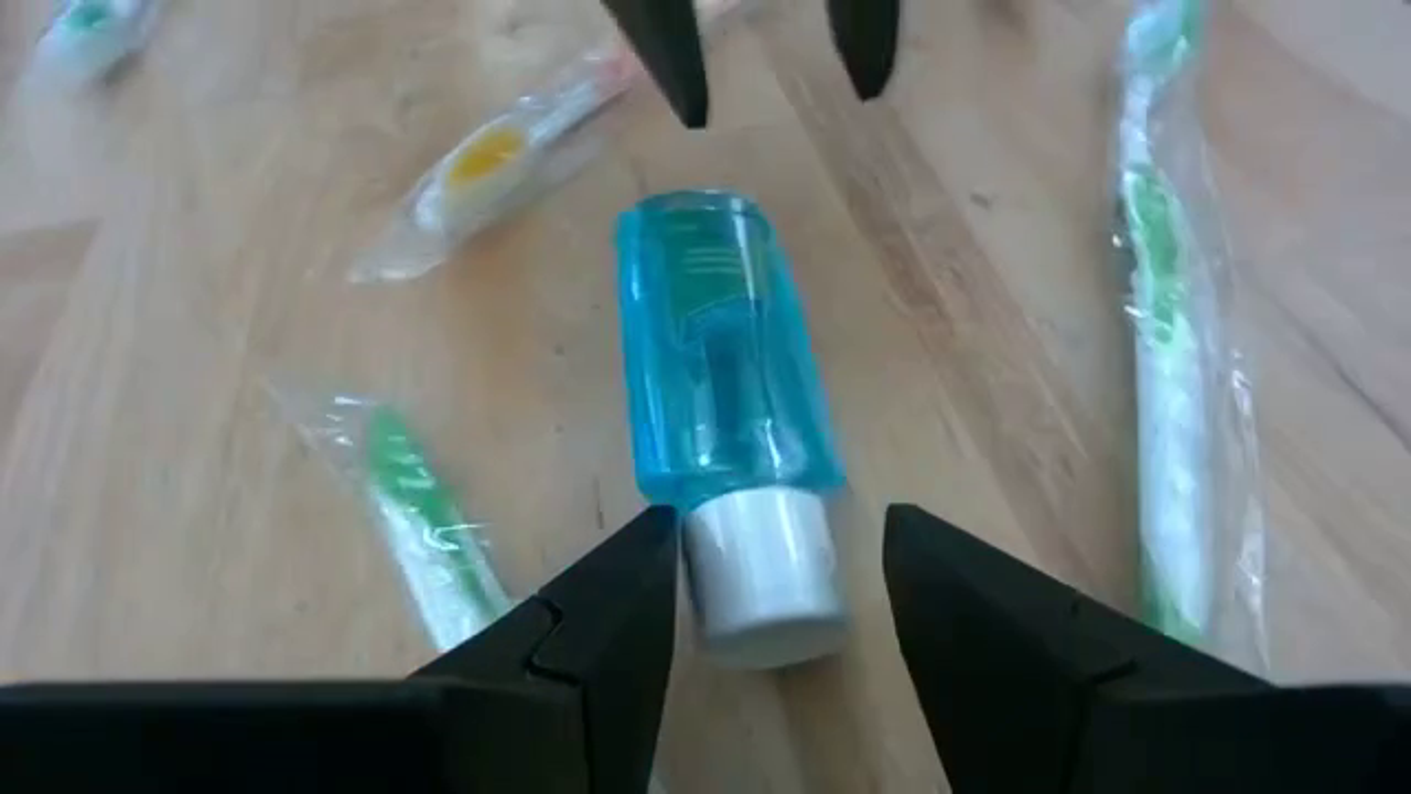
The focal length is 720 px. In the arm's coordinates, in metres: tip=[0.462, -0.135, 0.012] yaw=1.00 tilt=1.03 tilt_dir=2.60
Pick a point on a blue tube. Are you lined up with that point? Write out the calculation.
Blue tube: pixel (722, 398)
Spot straight below the gripper: (777, 528)
Error right in the image ≈ -0.008 m
Error up in the image ≈ 0.020 m
Image right, in the arm's axes = (cos(yaw), sin(yaw)) = (cos(1.00), sin(1.00)) = (0.540, 0.841)
Image up, in the arm's axes = (-sin(yaw), cos(yaw)) = (-0.841, 0.540)
Move = error right × image right + error up × image up = -0.008 × (0.540, 0.841) + 0.020 × (-0.841, 0.540) = (-0.021, 0.004) m
New position = tip + move = (0.462, -0.135) + (-0.021, 0.004) = (0.441, -0.131) m
Distance to move = √((-0.021)² + 0.004²) = 0.021 m
Lined up (within 0.02 m)? 0.021 ≥ 0.02, so no
